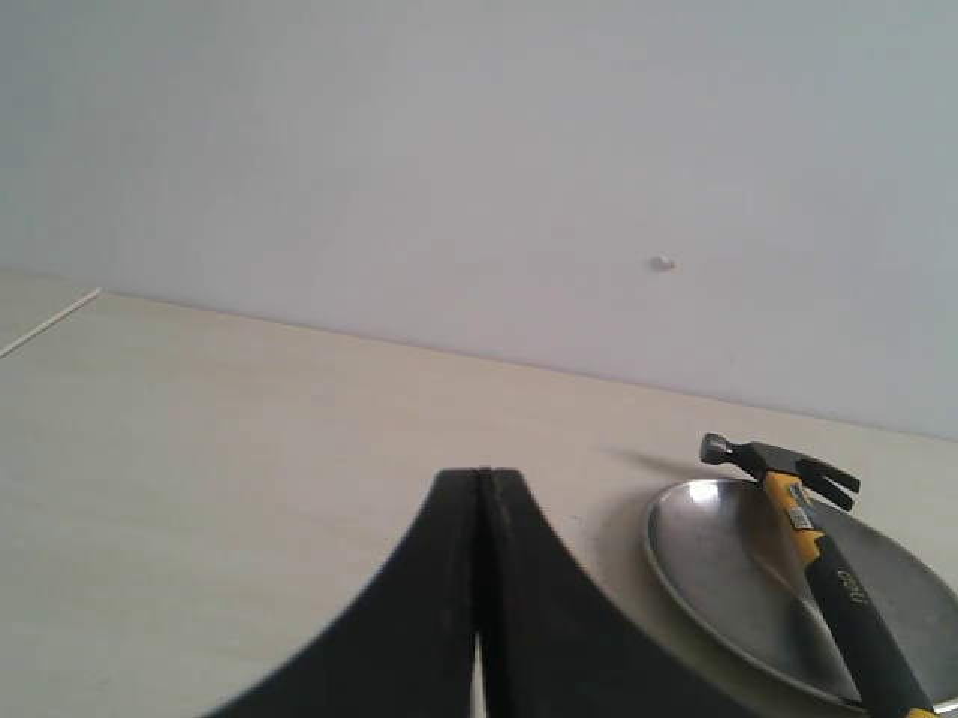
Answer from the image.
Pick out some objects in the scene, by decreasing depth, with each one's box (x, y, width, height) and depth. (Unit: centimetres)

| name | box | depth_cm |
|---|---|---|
| gray metal pan | [645, 479, 313, 233] | 48.4 |
| hammer | [699, 434, 237, 284] | 35.4 |

